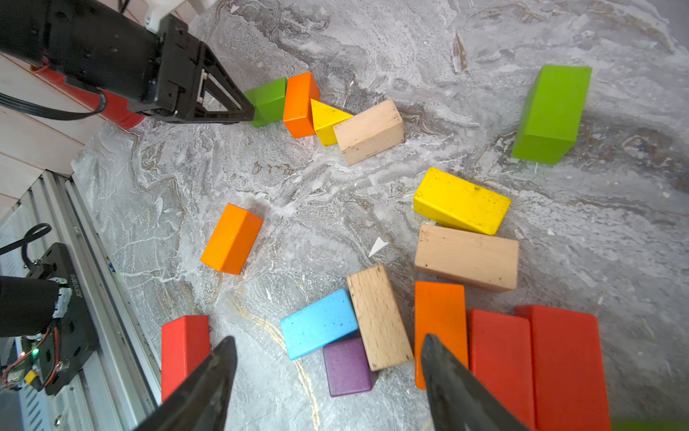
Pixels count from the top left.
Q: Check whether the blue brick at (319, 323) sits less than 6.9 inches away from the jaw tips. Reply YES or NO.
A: YES.
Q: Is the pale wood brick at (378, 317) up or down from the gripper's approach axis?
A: In the gripper frame, the vertical direction toward the pale wood brick at (378, 317) is down.
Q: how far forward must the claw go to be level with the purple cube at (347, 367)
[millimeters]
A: For the fingertips to be even with the purple cube at (347, 367), the arm must advance 40 millimeters.
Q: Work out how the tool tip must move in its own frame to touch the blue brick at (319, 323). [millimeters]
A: In the end effector's own frame, reaching the blue brick at (319, 323) takes a move of 9 millimeters left, 60 millimeters down and 63 millimeters forward.
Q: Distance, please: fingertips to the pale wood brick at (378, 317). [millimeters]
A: From the end effector fingertips to the pale wood brick at (378, 317) it is 80 millimeters.
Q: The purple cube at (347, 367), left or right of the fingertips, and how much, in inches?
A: Lining my fingers up with the purple cube at (347, 367) takes a sideways move of 0.4 inches right.
